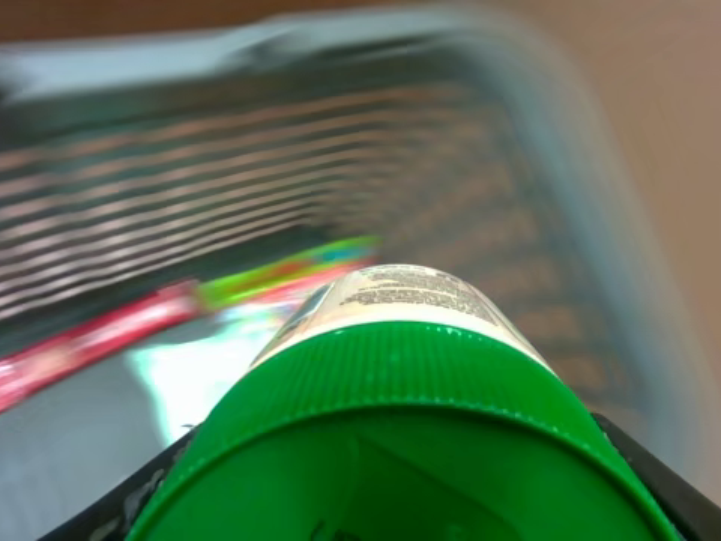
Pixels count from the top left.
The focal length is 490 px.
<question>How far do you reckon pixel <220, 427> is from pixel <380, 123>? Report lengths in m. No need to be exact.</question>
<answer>0.27 m</answer>
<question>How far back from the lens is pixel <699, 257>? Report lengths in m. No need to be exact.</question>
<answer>0.43 m</answer>
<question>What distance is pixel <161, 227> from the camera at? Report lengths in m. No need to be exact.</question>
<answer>0.33 m</answer>
